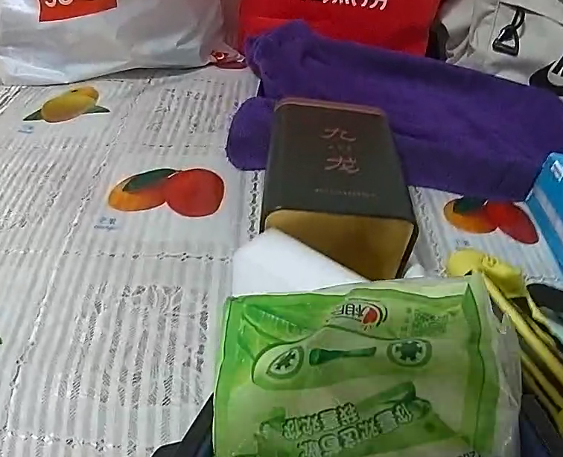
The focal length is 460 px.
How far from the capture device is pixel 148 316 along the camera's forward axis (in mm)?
239

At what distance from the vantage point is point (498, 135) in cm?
42.9

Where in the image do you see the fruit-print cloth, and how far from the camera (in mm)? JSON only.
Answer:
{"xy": [30, 288], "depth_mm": 245}

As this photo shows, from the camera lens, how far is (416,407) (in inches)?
3.35

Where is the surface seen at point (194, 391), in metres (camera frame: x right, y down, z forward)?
(-0.044, 0.076, 0.207)

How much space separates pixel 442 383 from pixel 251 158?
27.1cm

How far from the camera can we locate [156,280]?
25.8 centimetres

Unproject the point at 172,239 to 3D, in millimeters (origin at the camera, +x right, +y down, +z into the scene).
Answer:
(-69, 6, 284)

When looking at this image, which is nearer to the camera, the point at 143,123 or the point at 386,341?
the point at 386,341

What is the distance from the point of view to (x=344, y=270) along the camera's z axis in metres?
0.205

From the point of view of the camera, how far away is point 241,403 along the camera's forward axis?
9.2cm

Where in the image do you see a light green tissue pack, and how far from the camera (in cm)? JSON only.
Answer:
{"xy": [366, 385], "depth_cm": 9.0}

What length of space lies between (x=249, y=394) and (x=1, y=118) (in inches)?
16.78

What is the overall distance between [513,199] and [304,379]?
1.067ft

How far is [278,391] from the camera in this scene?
0.301 feet

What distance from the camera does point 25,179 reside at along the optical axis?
320 millimetres

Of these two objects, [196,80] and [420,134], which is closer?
[420,134]

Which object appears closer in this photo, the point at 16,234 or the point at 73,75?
the point at 16,234

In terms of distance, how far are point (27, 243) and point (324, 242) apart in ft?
0.643
